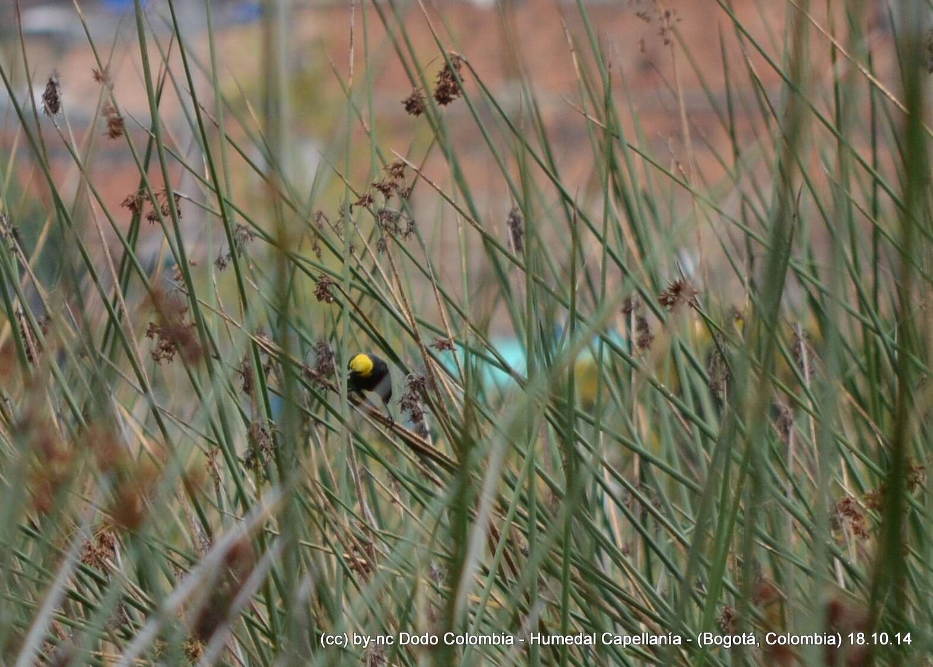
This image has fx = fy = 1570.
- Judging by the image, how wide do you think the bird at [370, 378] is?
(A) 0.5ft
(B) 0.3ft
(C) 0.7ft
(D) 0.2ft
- D
